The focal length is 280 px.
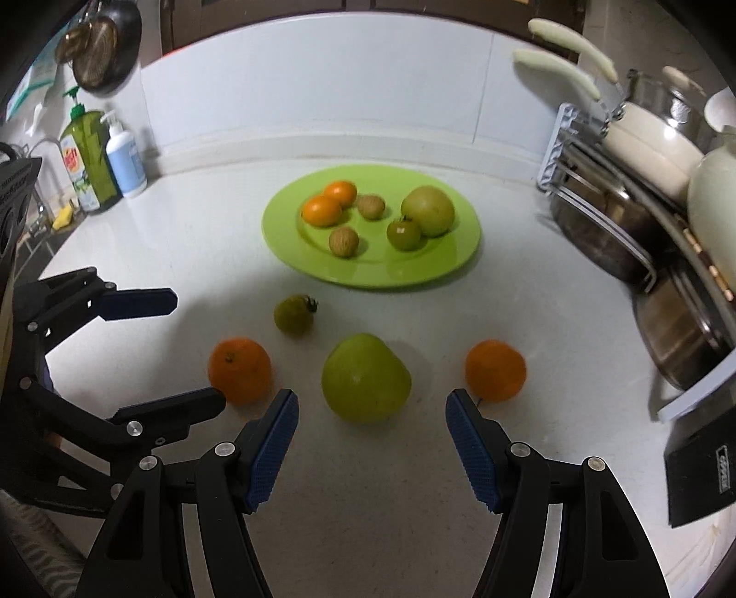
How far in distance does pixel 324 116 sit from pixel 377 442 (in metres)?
0.439

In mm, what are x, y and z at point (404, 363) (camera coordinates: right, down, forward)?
(22, 32, 190)

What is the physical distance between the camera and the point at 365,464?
148 mm

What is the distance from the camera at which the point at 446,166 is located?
1.297 ft

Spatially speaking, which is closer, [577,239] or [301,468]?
[301,468]

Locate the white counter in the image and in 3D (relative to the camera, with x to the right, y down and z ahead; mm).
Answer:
[137,257], at (-286, -71, 252)

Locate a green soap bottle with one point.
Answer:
(85, 156)

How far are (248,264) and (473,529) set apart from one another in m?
0.274

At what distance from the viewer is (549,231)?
31.2 centimetres

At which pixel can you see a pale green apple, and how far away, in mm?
(429,211), 238 mm

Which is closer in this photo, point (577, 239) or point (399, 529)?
point (399, 529)

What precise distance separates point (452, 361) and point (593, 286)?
220 mm

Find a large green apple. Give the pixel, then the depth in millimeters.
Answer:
(366, 378), 136 millimeters

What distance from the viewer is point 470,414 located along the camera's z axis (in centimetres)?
9.4

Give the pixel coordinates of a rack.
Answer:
[559, 146]

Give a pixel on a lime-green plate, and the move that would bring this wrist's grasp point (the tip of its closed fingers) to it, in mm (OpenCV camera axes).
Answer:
[441, 271], offset (54, -72, 92)

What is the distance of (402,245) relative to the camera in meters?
0.242

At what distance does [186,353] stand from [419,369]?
17.5cm

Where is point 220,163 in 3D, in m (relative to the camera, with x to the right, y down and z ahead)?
(-0.271, -0.272, 0.401)

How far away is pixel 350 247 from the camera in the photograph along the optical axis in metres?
0.231

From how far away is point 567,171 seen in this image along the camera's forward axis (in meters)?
0.231

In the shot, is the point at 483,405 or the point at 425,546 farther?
the point at 483,405

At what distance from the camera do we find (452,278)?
0.242 meters
